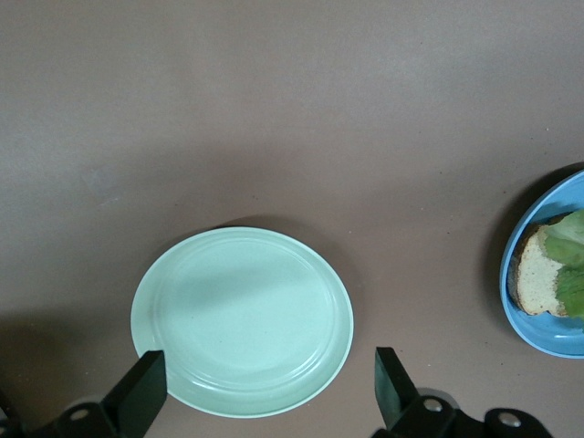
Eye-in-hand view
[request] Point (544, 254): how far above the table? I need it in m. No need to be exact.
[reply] Roughly 0.02 meters
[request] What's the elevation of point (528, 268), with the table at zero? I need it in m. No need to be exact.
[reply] Roughly 0.02 meters
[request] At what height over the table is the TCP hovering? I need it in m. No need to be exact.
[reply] Roughly 0.16 meters
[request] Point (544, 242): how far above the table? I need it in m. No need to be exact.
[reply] Roughly 0.02 meters
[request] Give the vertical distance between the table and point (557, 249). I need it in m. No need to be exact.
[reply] Roughly 0.03 meters
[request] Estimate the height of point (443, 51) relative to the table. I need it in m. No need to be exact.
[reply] Roughly 0.00 meters
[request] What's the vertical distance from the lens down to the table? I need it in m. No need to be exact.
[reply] Roughly 0.30 meters
